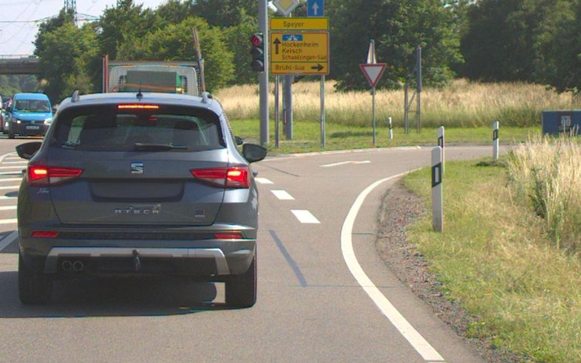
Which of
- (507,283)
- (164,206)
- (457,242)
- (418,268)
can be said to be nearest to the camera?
(164,206)

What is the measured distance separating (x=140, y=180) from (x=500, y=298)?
349cm

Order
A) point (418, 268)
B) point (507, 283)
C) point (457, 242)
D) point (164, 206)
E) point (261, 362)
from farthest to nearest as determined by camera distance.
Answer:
point (457, 242)
point (418, 268)
point (507, 283)
point (164, 206)
point (261, 362)

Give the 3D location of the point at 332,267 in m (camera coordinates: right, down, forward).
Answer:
(0.39, 0.80, 20.93)

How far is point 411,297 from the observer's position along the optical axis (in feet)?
58.9

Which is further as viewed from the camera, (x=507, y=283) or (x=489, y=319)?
(x=507, y=283)

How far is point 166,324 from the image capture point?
50.2 ft

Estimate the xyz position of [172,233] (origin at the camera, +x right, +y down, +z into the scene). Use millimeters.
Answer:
(-836, 367, 15802)

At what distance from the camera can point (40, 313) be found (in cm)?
1601

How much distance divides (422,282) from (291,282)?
1.31 m

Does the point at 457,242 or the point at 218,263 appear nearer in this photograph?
the point at 218,263

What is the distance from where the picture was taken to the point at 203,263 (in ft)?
52.3

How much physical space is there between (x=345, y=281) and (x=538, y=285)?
1674mm

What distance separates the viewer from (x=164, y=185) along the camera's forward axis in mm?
15914

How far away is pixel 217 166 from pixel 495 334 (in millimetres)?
2377

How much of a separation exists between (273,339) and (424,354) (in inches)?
45.6

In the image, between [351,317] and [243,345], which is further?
[351,317]

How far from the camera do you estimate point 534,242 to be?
2545 cm

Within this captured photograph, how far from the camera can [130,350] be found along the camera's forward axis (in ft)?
44.6

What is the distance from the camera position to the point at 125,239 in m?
15.8

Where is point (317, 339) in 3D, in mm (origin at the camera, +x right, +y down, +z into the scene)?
(178, 1022, 14543)

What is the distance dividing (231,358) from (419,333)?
2.08m

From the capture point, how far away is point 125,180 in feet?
51.9
